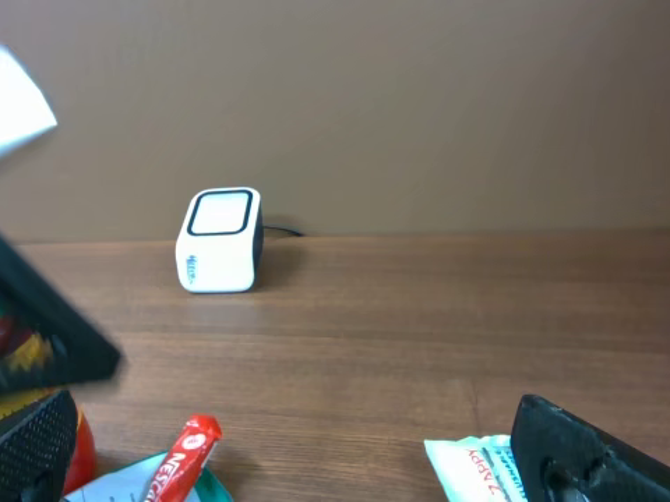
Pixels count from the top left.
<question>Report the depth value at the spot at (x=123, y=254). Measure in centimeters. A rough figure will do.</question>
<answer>62</answer>
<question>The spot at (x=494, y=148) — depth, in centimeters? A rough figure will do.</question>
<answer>58</answer>
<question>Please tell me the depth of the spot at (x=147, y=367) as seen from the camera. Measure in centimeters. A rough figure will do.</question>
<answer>40</answer>
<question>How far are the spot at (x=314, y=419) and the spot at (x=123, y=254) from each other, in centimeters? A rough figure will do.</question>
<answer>42</answer>
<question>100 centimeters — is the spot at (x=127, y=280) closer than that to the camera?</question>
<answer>yes</answer>
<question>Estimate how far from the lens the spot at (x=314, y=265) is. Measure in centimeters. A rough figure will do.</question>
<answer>56</answer>
